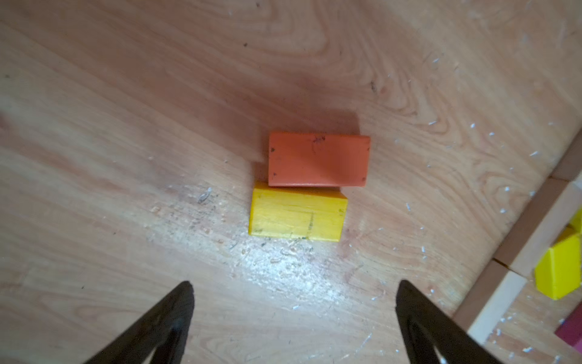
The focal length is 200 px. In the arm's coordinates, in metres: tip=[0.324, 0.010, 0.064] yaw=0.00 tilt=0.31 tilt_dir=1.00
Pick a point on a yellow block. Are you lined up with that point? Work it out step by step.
Yellow block: at (289, 213)
Going straight down, the gripper lands at: (282, 237)
Offset right in the image ≈ 0.003 m
Offset up in the image ≈ 0.023 m
Image right, in the arm's axes = (cos(yaw), sin(yaw)) = (cos(0.00), sin(0.00)) = (1.000, 0.000)
Image up, in the arm's axes = (-sin(yaw), cos(yaw)) = (0.000, 1.000)
Move = offset right × image right + offset up × image up = 0.003 × (1.000, 0.000) + 0.023 × (0.000, 1.000) = (0.003, 0.023) m
New position = tip + move = (0.324, 0.010) + (0.003, 0.023) = (0.327, 0.033) m
Length of the move = √(0.003² + 0.023²) = 0.023 m
Lined up (within 0.02 m)? 0.023 ≥ 0.02, so no
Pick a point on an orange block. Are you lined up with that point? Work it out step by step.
Orange block: at (310, 160)
Going straight down, the gripper lands at: (282, 237)
Offset right in the image ≈ 0.015 m
Offset up in the image ≈ 0.053 m
Image right, in the arm's axes = (cos(yaw), sin(yaw)) = (cos(0.00), sin(0.00)) = (1.000, 0.000)
Image up, in the arm's axes = (-sin(yaw), cos(yaw)) = (0.000, 1.000)
Move = offset right × image right + offset up × image up = 0.015 × (1.000, 0.000) + 0.053 × (0.000, 1.000) = (0.015, 0.053) m
New position = tip + move = (0.324, 0.010) + (0.015, 0.053) = (0.339, 0.063) m
Length of the move = √(0.015² + 0.053²) = 0.055 m
Lined up (within 0.02 m)? 0.055 ≥ 0.02, so no
